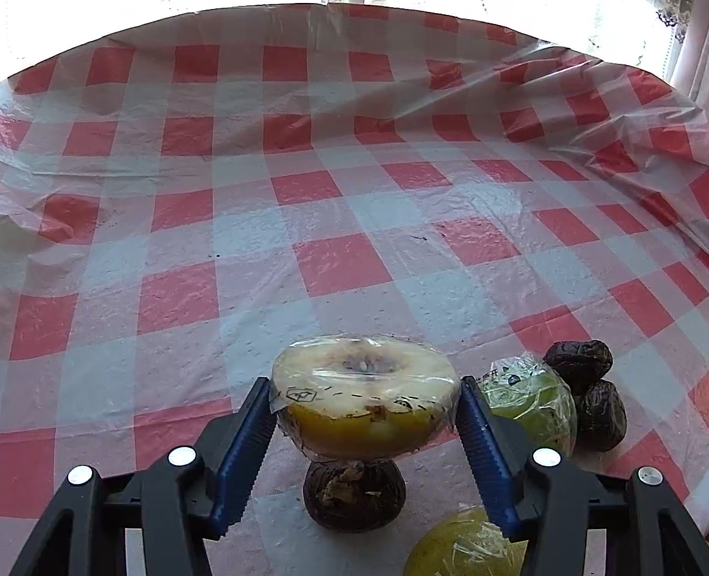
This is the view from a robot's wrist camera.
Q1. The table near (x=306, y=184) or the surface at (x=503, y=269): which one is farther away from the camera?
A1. the table near (x=306, y=184)

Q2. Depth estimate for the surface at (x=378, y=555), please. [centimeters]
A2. approx. 12.6 centimeters

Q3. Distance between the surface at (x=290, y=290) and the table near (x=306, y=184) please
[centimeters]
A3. approx. 13.8 centimeters

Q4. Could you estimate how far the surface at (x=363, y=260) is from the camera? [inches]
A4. approx. 10.1 inches

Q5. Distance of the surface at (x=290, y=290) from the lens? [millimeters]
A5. approx. 234 millimeters

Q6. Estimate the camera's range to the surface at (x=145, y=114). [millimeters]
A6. approx. 332 millimeters

